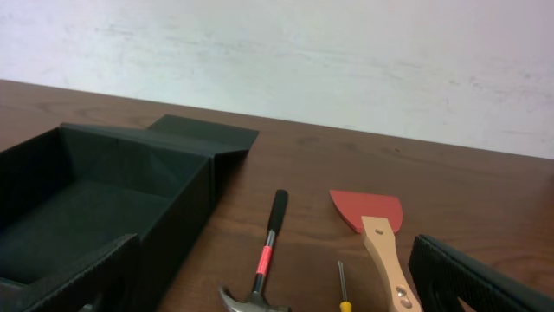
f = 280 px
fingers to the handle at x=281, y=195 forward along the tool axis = 25.8 cm
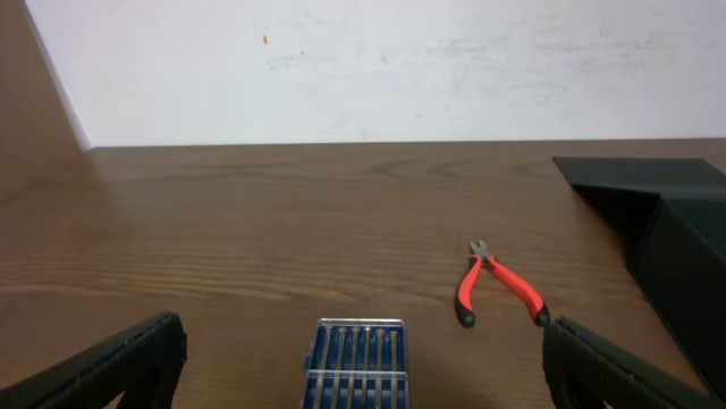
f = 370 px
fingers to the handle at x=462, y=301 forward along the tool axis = 16.6 cm
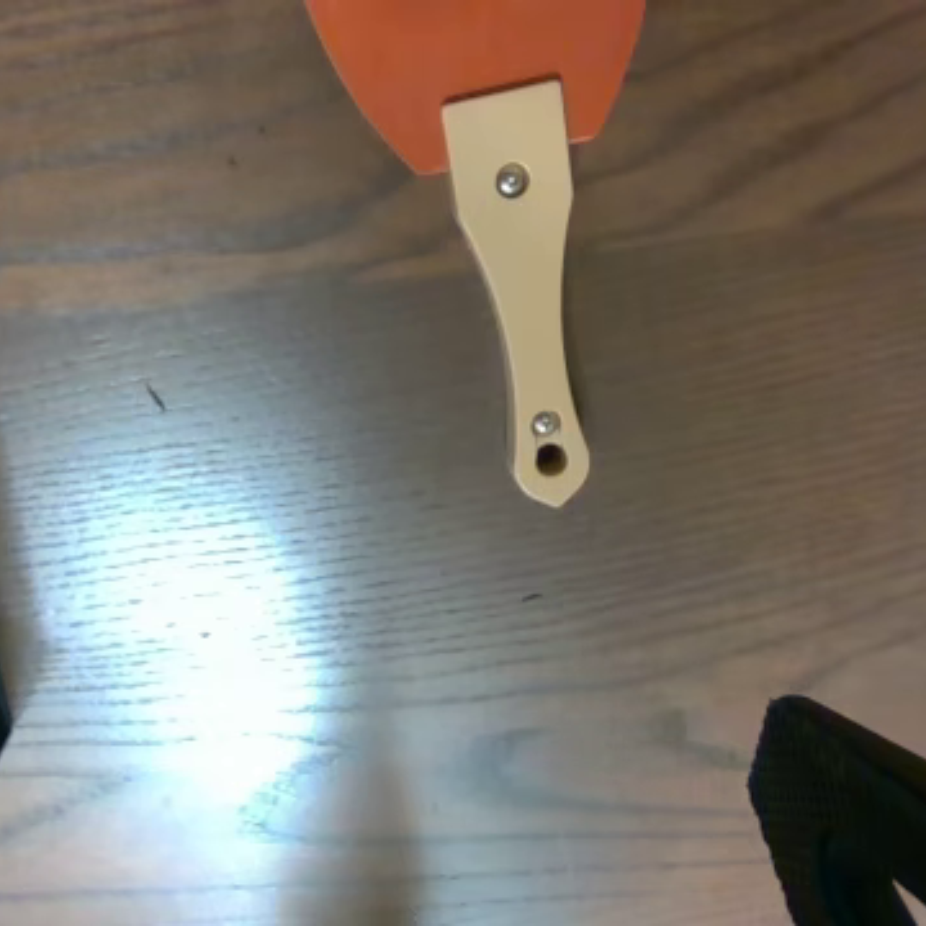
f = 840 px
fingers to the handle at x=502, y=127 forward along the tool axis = 17.8 cm
